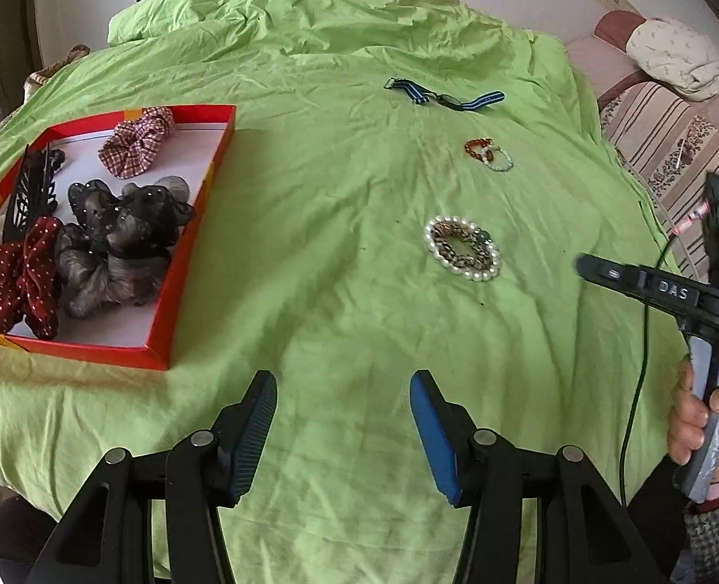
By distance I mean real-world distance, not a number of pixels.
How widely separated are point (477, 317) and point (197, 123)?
32.8 cm

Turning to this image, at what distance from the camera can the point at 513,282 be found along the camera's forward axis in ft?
0.772

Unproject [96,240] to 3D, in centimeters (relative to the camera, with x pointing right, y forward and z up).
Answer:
(-13.9, 11.9, 2.8)

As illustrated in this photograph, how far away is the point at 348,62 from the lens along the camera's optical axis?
1.392 ft

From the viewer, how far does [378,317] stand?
0.190 metres

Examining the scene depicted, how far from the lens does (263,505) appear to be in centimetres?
12.0

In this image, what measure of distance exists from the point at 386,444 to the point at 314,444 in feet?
0.123

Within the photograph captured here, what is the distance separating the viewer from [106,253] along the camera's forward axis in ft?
0.401

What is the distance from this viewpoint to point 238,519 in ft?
0.373

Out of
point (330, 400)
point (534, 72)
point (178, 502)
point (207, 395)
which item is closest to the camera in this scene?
point (178, 502)

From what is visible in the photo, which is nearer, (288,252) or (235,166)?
(288,252)

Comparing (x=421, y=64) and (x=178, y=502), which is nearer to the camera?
(x=178, y=502)

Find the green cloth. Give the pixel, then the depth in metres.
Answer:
(327, 272), 0.201 metres

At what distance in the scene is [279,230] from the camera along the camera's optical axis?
0.212 meters

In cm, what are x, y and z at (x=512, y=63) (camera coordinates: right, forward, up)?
(33.0, 46.2, 48.0)

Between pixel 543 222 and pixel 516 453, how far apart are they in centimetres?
31.8

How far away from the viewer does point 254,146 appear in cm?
26.5

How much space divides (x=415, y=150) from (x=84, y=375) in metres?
0.356
